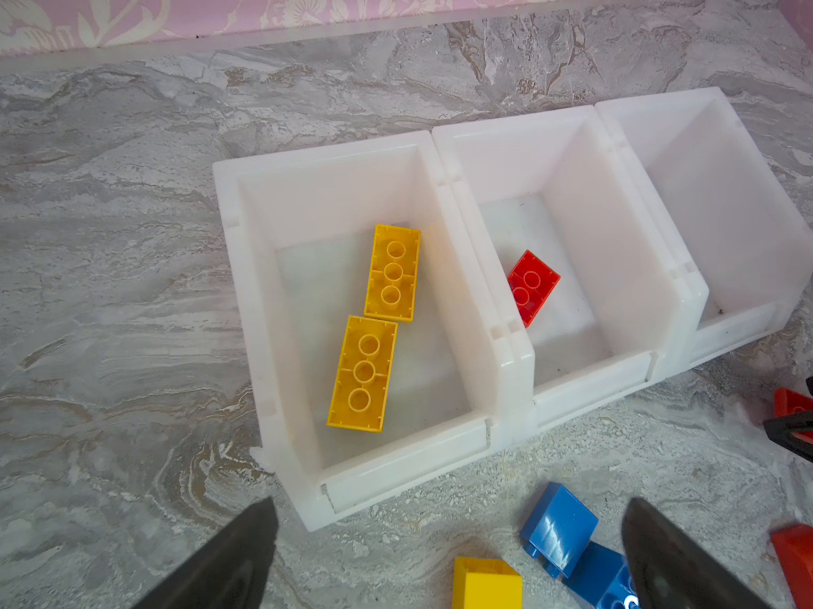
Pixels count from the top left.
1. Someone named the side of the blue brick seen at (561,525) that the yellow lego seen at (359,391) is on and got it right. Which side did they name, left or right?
Left
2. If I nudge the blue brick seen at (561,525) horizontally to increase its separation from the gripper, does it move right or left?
Right
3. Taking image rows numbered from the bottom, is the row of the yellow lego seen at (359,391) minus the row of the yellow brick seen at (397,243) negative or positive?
Negative
